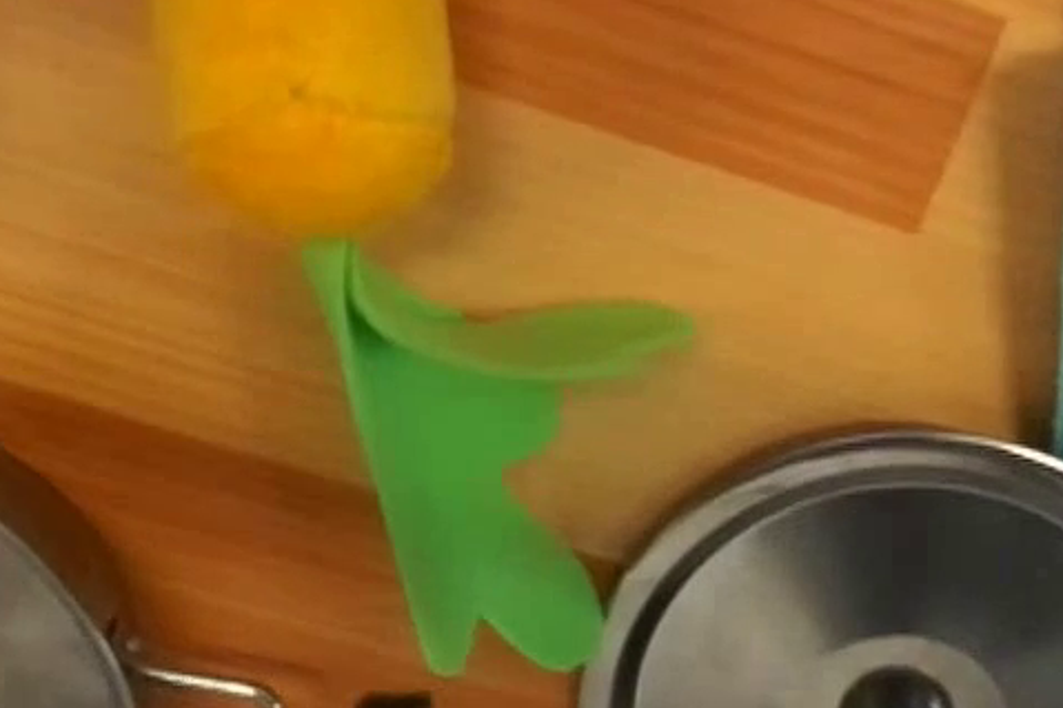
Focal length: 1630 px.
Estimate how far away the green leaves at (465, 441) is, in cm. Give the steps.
Actual size ≈ 4.6 cm
Opposite edges: (423, 652), (490, 324)
Apparent size = sqrt((490 - 423)^2 + (652 - 324)^2) = 335 px
Distance = focal length * actual size / apparent size = 1630 * 4.6 / 335 = 22.4 cm
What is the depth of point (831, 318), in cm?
23.3
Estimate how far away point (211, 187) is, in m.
0.20
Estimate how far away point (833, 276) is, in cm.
23.0
